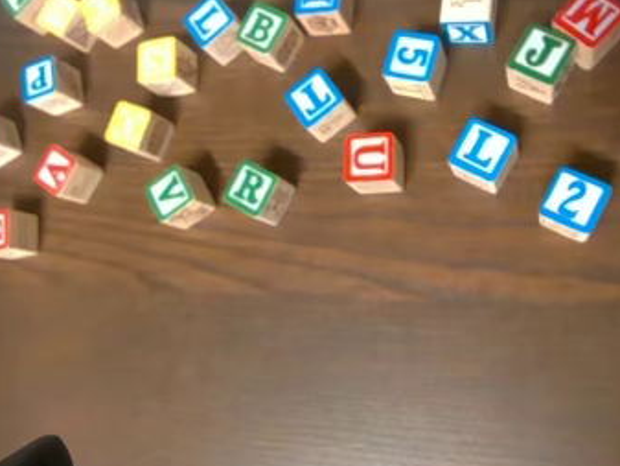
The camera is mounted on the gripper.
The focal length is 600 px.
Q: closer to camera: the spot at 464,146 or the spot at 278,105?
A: The spot at 464,146
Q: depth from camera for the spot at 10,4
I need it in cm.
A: 48.4 cm
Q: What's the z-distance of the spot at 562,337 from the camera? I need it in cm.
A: 33.1 cm
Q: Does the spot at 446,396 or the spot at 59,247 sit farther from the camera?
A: The spot at 59,247
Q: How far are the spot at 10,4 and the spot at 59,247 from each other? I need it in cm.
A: 19.3 cm
